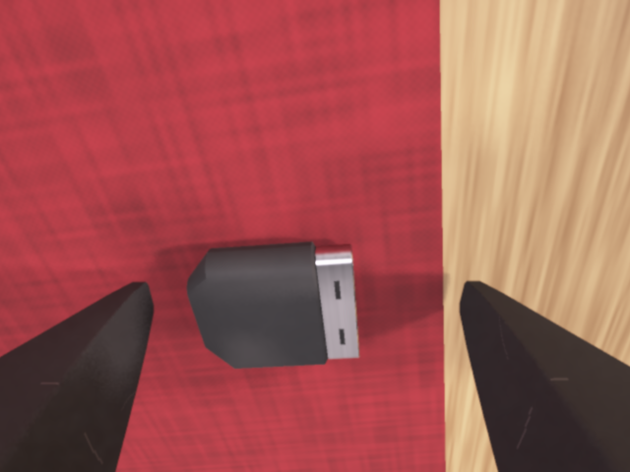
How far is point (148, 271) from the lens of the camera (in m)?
0.11

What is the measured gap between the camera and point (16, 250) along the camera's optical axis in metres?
0.11

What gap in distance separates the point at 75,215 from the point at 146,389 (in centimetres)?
5.9

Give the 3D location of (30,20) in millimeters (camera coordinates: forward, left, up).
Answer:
(78, 48, 37)

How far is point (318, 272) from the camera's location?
97 mm

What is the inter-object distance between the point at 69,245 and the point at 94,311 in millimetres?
26

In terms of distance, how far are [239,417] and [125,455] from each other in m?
0.05

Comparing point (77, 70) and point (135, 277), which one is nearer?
point (77, 70)

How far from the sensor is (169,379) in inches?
5.14

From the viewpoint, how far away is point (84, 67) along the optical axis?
82 millimetres

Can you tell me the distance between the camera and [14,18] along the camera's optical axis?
0.08m

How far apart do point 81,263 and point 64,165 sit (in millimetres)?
25

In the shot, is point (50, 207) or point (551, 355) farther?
point (50, 207)

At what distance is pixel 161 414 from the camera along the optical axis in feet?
0.46

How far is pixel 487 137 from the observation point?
0.09 meters

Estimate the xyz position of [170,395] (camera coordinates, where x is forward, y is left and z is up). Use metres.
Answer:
(0.135, 0.042, -0.047)
